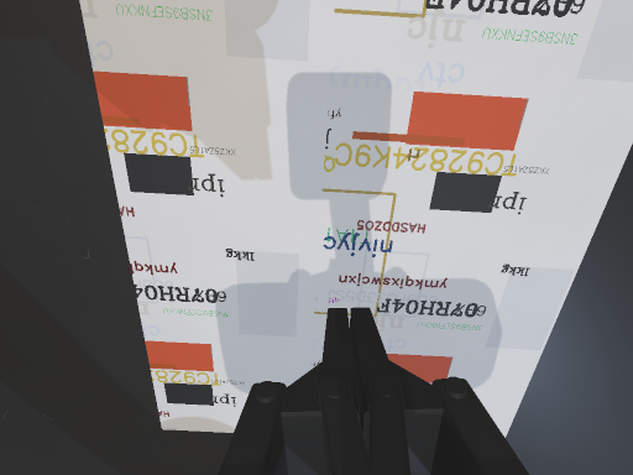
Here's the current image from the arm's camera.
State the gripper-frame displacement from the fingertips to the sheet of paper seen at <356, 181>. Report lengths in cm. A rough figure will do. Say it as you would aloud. Right one centimetre; up three centimetres; forward six centimetres
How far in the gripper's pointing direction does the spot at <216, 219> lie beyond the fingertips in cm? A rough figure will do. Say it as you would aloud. Six centimetres
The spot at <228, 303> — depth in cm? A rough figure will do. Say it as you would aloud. Eighteen centimetres
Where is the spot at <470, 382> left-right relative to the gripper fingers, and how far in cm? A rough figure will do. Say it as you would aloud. Right eight centimetres
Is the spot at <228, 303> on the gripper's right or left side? Left
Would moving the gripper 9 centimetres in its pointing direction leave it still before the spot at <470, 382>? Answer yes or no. No
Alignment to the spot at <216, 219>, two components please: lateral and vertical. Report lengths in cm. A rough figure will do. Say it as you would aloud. Left five centimetres; up one centimetre
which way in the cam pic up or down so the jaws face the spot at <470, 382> Down
